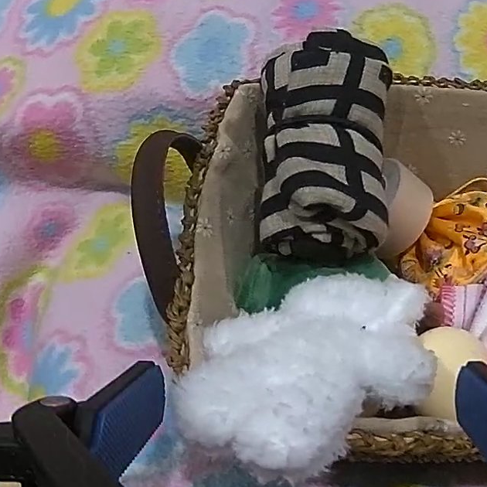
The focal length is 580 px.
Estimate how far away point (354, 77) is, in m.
0.243
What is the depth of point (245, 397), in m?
0.148
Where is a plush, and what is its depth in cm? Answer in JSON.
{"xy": [274, 394], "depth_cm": 15.0}
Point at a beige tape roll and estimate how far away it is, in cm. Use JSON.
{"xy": [412, 202], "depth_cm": 29.0}
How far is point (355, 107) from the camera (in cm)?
24.1
